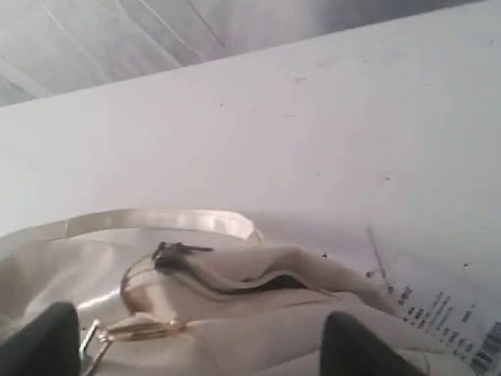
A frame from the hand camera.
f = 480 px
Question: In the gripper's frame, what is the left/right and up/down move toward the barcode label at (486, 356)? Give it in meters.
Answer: right 0.146 meters and down 0.083 meters

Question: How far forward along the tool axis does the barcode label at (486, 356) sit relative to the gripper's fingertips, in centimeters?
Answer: 10.5 centimeters

